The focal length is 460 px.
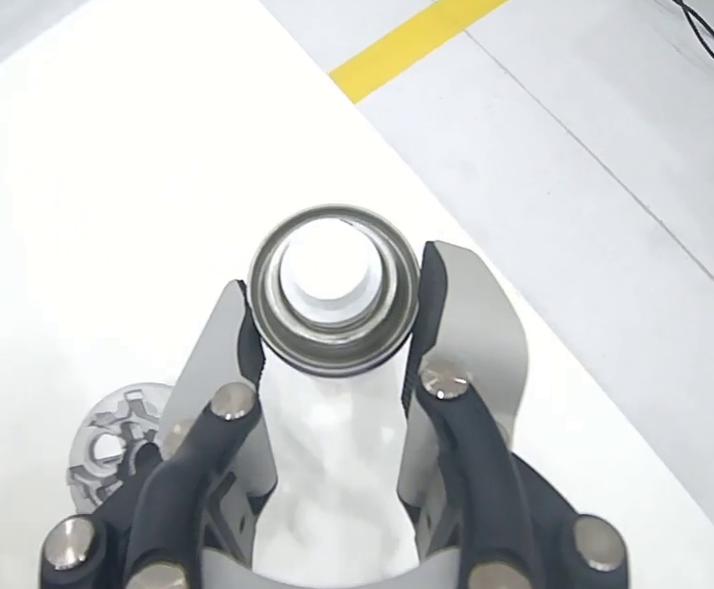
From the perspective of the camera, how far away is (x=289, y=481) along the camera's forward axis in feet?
0.715

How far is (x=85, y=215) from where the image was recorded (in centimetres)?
24.9

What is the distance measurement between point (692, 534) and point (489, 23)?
3.477ft

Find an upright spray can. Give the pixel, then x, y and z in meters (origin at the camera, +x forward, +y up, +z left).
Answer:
[331,298], at (0.104, -0.003, 0.006)

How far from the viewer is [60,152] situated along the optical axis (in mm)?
257

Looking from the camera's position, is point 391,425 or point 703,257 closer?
point 391,425

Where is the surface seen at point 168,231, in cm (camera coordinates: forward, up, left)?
(24.4, 3.0, 10.1)

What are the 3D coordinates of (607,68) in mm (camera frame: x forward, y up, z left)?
(945, 468, -532)

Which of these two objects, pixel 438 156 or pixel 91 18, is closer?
pixel 91 18

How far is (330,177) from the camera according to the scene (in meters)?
0.242

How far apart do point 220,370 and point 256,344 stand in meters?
0.014

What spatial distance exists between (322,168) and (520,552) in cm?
20.7

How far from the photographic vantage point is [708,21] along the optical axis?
0.962 metres

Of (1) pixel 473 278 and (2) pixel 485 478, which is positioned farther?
(1) pixel 473 278

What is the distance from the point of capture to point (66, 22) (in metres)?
0.274

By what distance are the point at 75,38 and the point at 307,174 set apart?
0.587 feet

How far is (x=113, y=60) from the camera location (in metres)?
0.266

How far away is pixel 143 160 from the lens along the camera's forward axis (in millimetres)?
252
